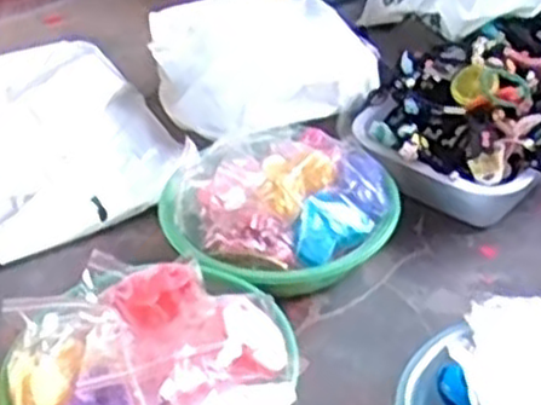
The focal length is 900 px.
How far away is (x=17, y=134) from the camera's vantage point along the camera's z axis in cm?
103.5

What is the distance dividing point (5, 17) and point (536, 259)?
0.932m

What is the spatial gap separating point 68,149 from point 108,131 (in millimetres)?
67

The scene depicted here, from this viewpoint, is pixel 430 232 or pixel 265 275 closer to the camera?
pixel 265 275

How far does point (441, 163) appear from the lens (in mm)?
939

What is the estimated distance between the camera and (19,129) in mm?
1040

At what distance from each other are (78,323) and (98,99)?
1.480 feet

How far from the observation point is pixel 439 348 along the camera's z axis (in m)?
0.755

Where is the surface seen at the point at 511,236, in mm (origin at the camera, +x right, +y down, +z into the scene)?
(261, 37, 968)

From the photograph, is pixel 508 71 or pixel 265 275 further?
pixel 508 71

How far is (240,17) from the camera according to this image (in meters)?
1.173

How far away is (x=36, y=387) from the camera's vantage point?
682 millimetres

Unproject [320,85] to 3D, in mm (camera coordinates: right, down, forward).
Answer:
(58, -137, 1049)

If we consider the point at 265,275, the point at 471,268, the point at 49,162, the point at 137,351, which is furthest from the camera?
the point at 49,162

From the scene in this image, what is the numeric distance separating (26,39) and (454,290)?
33.65 inches

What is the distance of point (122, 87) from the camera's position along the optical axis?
1.142 m

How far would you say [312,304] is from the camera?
902 millimetres

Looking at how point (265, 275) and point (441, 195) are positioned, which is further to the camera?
point (441, 195)

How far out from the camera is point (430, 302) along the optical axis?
90.3 cm

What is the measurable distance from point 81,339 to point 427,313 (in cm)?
35.0

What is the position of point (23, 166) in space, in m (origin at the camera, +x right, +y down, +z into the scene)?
(-0.276, -0.041, 1.009)

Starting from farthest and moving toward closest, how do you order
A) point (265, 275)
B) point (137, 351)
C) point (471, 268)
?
point (471, 268) > point (265, 275) > point (137, 351)

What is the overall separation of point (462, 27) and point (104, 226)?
573 millimetres
